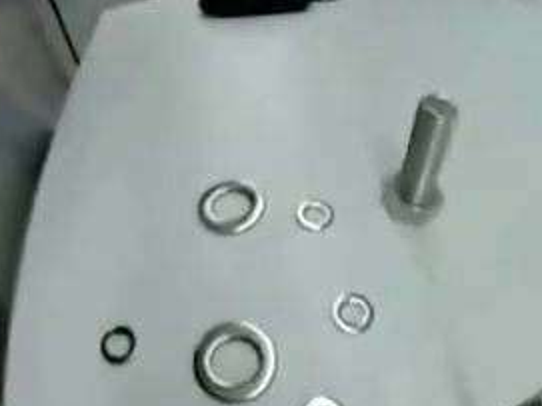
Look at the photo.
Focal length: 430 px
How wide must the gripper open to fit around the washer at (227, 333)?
3.4 centimeters
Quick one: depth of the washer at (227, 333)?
18.4 centimeters
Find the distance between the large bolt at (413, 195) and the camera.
20.2 centimeters
